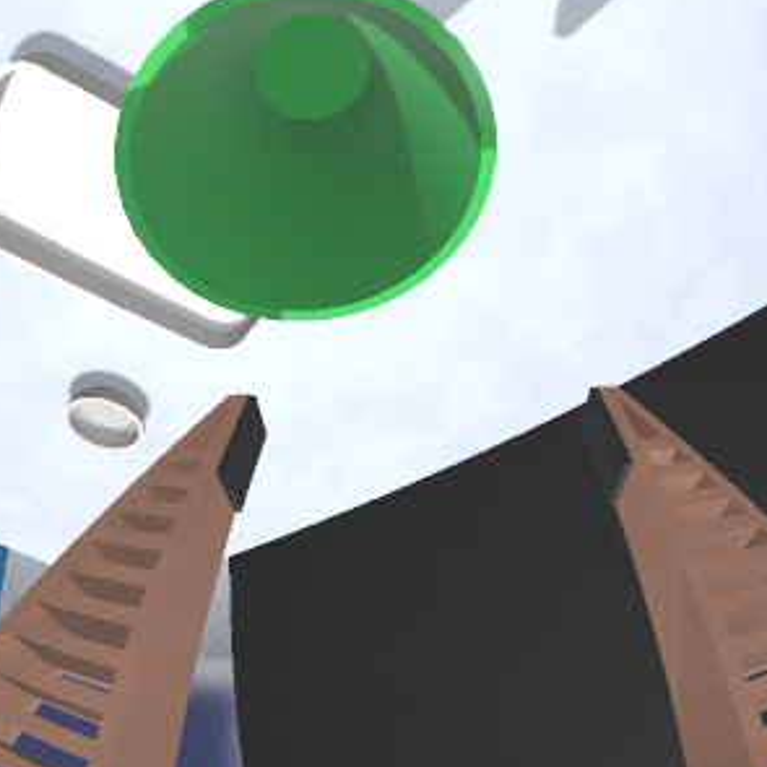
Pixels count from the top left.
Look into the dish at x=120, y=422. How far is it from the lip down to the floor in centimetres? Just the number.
1.3
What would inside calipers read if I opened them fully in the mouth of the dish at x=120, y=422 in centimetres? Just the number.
5.0
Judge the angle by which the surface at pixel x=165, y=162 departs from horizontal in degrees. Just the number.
84
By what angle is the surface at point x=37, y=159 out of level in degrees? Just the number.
0
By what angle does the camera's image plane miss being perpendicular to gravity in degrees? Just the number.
50
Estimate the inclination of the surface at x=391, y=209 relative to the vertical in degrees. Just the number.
6
